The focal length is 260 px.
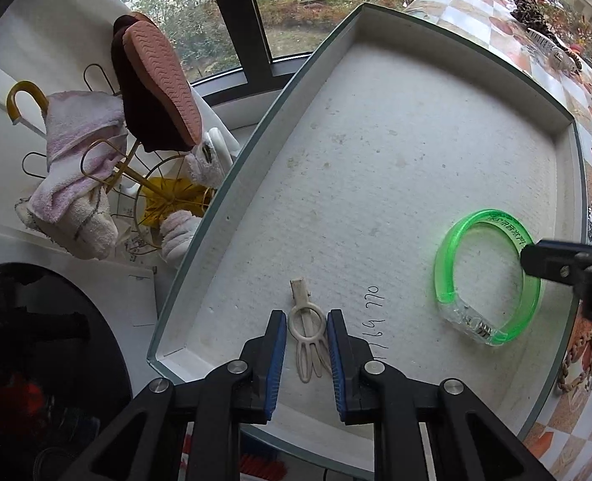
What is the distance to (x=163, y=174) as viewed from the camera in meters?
0.715

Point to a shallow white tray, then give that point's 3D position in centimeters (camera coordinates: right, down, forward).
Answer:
(409,141), at (7.1, -6.3, 14.4)

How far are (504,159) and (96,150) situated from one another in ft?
1.553

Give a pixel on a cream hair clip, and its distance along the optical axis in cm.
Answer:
(306, 337), 12.7 cm

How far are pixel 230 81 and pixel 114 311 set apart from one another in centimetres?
72.9

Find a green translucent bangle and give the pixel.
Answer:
(487, 275)

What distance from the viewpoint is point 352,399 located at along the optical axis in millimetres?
63

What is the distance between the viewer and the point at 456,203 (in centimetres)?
13.2

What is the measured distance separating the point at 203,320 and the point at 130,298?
616 millimetres

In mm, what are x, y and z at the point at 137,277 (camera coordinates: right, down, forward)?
(-465, 103, 650)

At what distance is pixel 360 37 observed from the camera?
0.545 ft

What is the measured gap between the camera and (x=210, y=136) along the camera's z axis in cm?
55.0

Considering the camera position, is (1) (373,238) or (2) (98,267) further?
(2) (98,267)

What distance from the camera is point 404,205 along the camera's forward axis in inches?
5.35

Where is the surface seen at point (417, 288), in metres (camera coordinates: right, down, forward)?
(0.065, 0.026, 0.125)

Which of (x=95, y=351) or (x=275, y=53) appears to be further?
(x=275, y=53)

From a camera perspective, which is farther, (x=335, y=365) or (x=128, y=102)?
(x=128, y=102)

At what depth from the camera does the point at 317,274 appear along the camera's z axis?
13.5cm

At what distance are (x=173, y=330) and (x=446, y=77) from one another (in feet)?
0.860

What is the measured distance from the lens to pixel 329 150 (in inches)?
5.89
